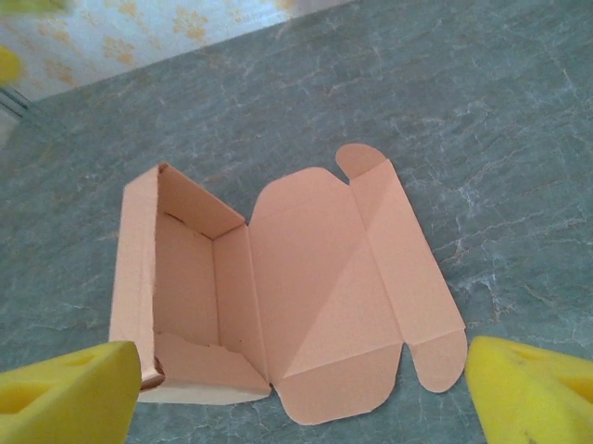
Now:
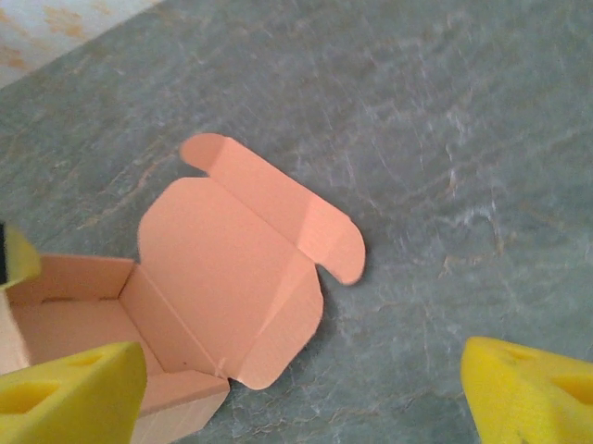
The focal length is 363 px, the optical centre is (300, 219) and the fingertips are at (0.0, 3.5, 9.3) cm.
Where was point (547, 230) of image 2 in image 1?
[539, 306]
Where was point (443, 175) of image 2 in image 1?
[451, 242]
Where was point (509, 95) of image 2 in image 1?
[515, 181]
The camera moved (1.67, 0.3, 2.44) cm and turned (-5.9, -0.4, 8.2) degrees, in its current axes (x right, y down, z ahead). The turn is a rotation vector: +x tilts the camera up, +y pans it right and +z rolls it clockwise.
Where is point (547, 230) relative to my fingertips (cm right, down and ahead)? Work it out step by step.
In image 1: (539, 306)
Lens distortion: small
Corrected for the turn = (539, 306) rotated by (5.9, 0.4, -8.2) degrees = (546, 233)
Shift in y = 233 - 230 = 3 px, too small to triangulate
Estimated depth: about 19.9 cm
Right of the camera: about 13.7 cm
Down from the camera: about 0.7 cm
Offset = (right, down, depth) - fingertips = (13.7, 0.7, 19.9) - (0.0, 3.5, 9.3) = (13.7, -2.8, 10.6) cm
Would the fingertips close on that exact spot? no
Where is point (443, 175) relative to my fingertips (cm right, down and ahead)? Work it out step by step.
In image 1: (451, 242)
Lens distortion: small
Corrected for the turn = (451, 242) rotated by (5.9, 0.4, -8.2) degrees = (453, 183)
Shift in x = 453 - 443 = 10 px
Pixels from centre = 453 - 300 = 153 px
Depth = (focal length * move right - pixels from centre * move ahead) / shift = (363 * 1.67 - 153 * 2.44) / 10 = (606.21 - 373.32) / 10 = 232.89 / 10 = 23.3 cm
Right of the camera = (x - centre x) * depth / focal length = (443 - 300) * 23.3 / 363 = 9.2 cm
Down from the camera = (y - centre y) * depth / focal length = (175 - 219) * 23.3 / 363 = -2.8 cm
Offset = (right, down, depth) - fingertips = (9.2, -2.8, 23.3) - (0.0, 3.5, 9.3) = (9.2, -6.3, 14.0) cm
Would the fingertips close on that exact spot? no
